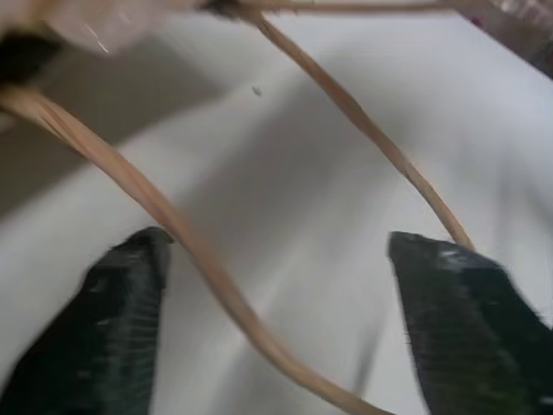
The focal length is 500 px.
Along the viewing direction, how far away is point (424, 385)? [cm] About 8.4 cm.
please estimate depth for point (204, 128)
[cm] About 20.2 cm.
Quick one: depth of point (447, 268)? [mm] About 82 mm.
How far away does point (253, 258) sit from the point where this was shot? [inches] About 6.4 in.
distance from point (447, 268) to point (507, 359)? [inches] About 0.8 in.
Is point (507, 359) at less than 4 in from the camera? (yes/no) Yes.
